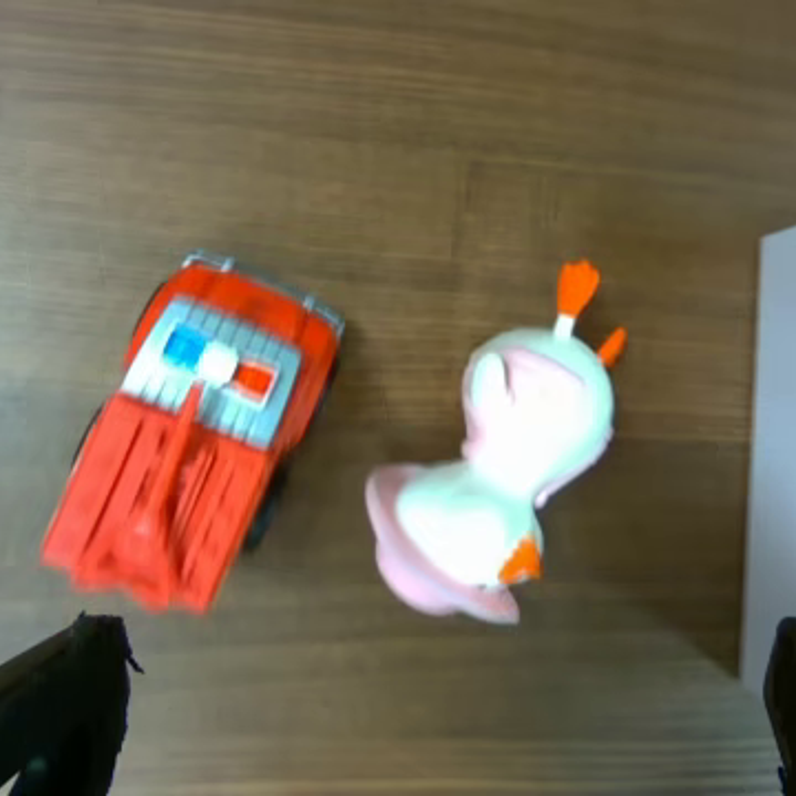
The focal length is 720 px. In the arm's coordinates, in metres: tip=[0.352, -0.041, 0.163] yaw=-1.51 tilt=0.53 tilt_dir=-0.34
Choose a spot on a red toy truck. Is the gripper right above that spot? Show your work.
Red toy truck: pixel (202, 421)
Where the gripper would land: (343, 505)
Gap right in the image ≈ -0.042 m
Gap up in the image ≈ 0.030 m
Image right, in the arm's axes = (cos(yaw), sin(yaw)) = (cos(-1.51), sin(-1.51)) = (0.061, -0.998)
Image up, in the arm's axes = (-sin(yaw), cos(yaw)) = (0.998, 0.061)
Move = gap right × image right + gap up × image up = -0.042 × (0.061, -0.998) + 0.030 × (0.998, 0.061) = (0.027, 0.044) m
Goal = tip + move = (0.352, -0.041) + (0.027, 0.044) = (0.379, 0.003) m
Distance to move = √(0.027² + 0.044²) = 0.052 m
Lined up (within 0.02 m)? 0.052 ≥ 0.02, so no
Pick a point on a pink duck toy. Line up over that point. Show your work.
Pink duck toy: pixel (447, 509)
Where the gripper would land: (343, 505)
Gap right in the image ≈ 0.029 m
Gap up in the image ≈ 0.002 m
Image right, in the arm's axes = (cos(yaw), sin(yaw)) = (cos(-1.51), sin(-1.51)) = (0.061, -0.998)
Image up, in the arm's axes = (-sin(yaw), cos(yaw)) = (0.998, 0.061)
Move = gap right × image right + gap up × image up = 0.029 × (0.061, -0.998) + 0.002 × (0.998, 0.061) = (0.004, -0.029) m
Goal = tip + move = (0.352, -0.041) + (0.004, -0.029) = (0.356, -0.070) m
Distance to move = √(0.004² + (-0.029)²) = 0.029 m
Lined up to begin with (within 0.02 m)? 0.029 ≥ 0.02, so no
